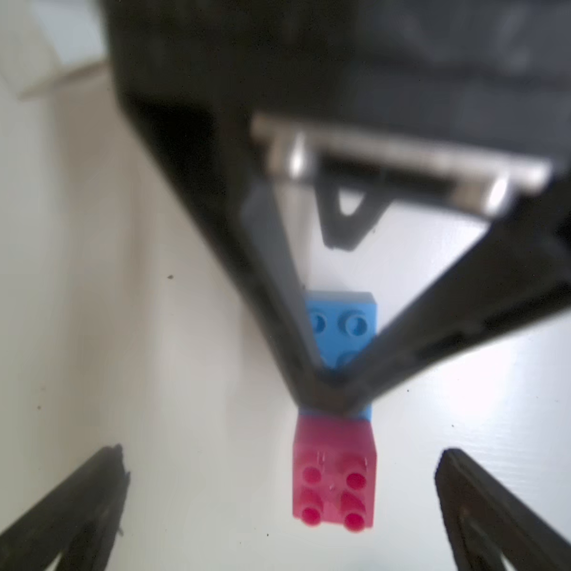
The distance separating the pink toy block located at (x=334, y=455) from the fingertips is 3 cm.
